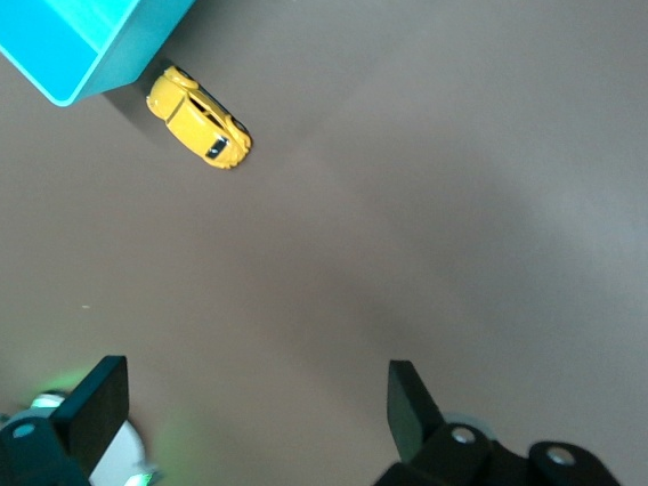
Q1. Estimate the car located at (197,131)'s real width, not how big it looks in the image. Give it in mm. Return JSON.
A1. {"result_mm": 49}

